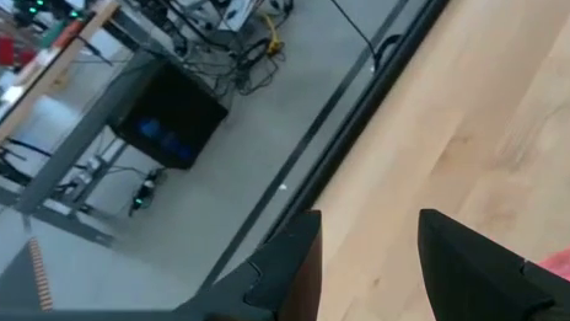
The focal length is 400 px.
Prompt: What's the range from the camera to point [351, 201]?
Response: 42.6 cm

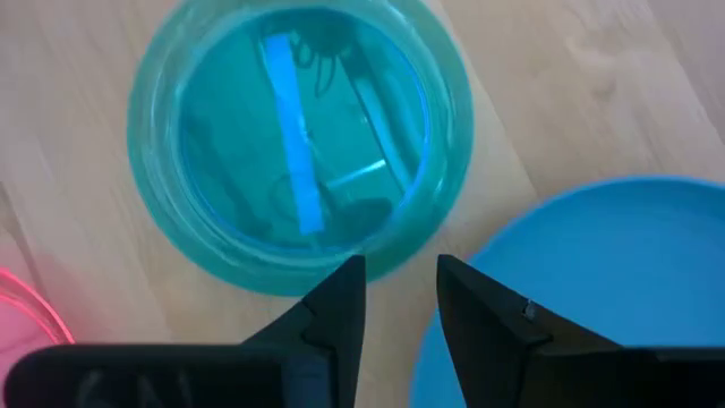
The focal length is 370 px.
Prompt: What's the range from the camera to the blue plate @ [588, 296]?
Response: 17.2 cm

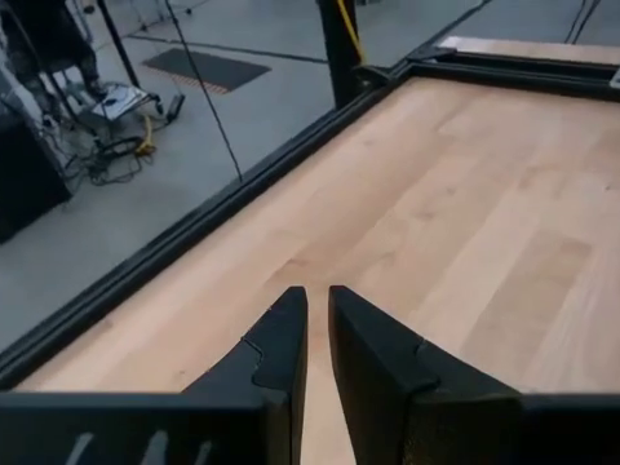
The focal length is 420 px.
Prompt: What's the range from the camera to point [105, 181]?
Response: 239.2 cm

